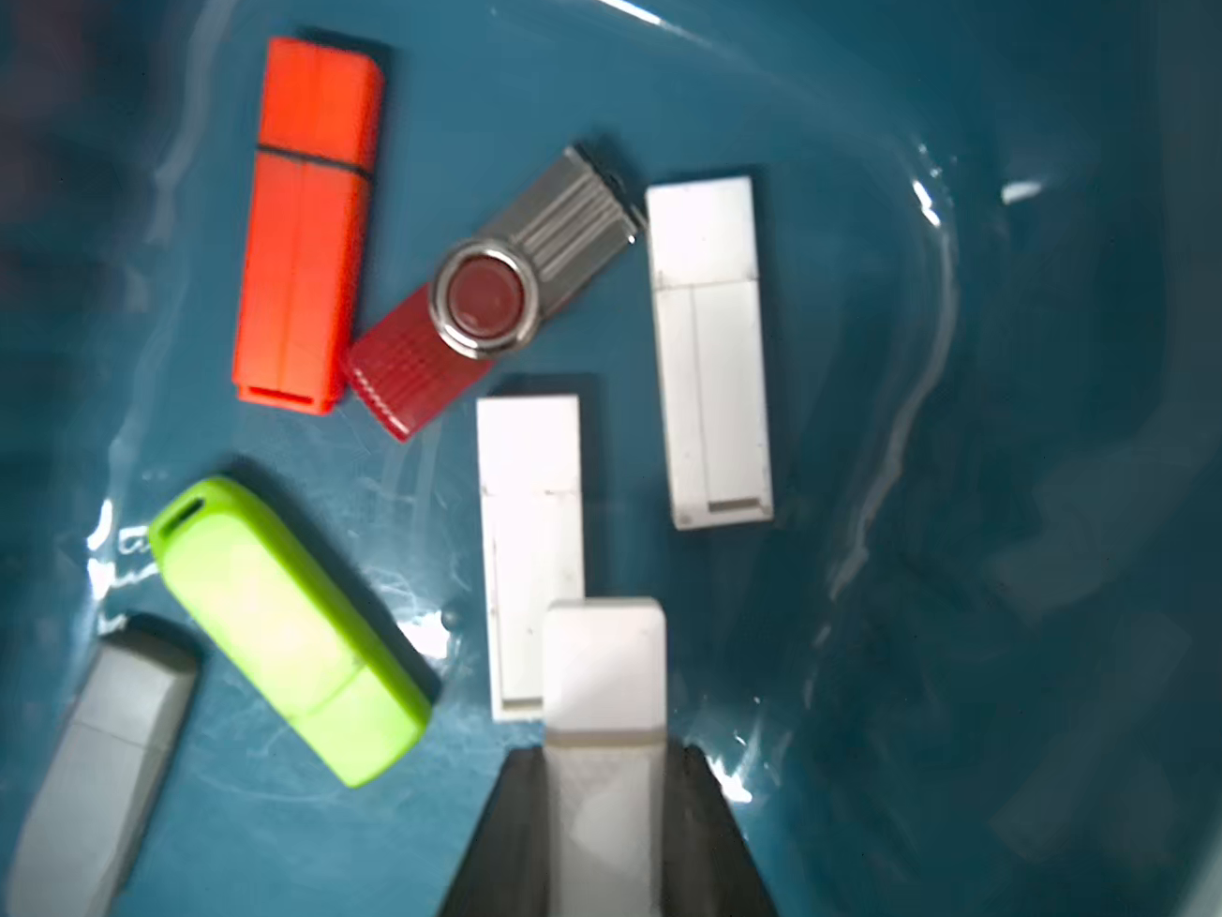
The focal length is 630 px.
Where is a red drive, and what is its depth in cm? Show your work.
Position in the image: (324, 86)
Opposite edges: (249, 219), (362, 233)
Size in the image = √((362 - 249)² + (233 - 219)²) = 114 px
Physical size ≈ 1.8 cm
Distance from the camera = focal length · physical size / size in the image = 630 · 1.8 / 114 = 9.9 cm
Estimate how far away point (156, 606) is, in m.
0.117
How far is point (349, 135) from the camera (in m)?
0.101
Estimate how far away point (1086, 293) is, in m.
0.089
